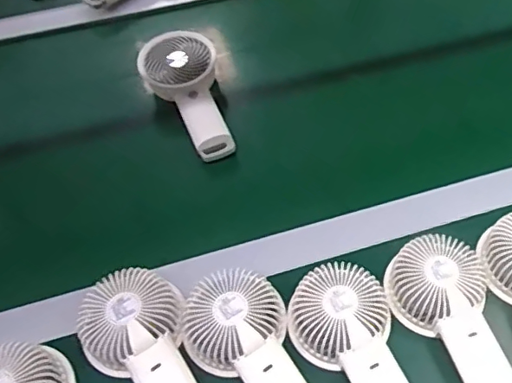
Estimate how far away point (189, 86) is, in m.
0.59
